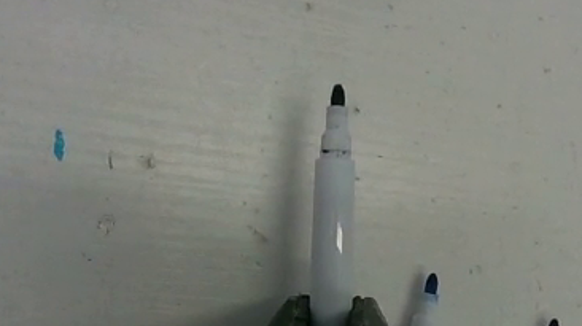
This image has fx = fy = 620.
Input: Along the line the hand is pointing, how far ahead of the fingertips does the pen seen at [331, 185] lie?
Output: Roughly 1.5 cm.
